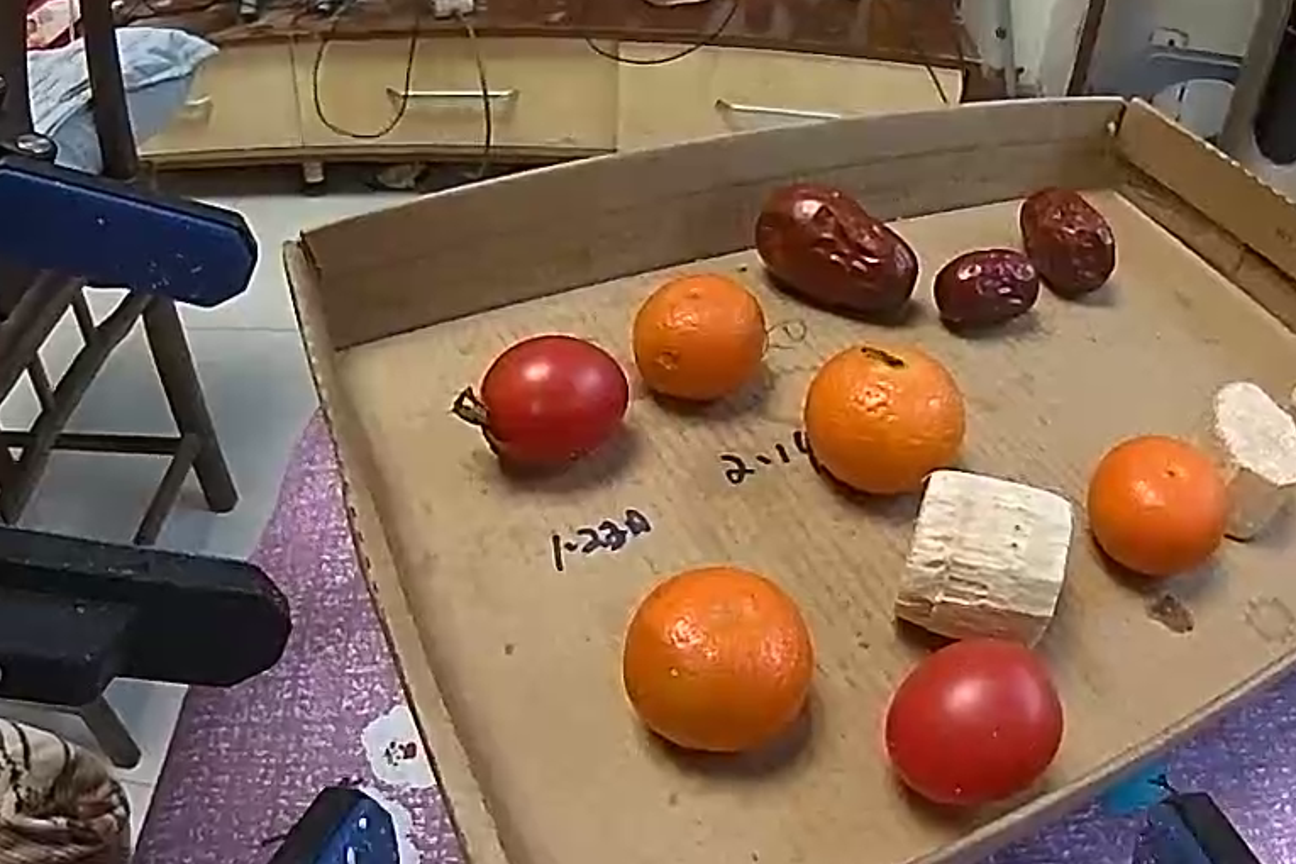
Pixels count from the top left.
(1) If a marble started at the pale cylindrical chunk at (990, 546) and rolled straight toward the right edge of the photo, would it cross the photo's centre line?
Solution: no
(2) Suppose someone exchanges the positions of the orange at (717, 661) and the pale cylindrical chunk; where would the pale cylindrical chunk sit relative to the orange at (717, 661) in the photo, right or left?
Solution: left
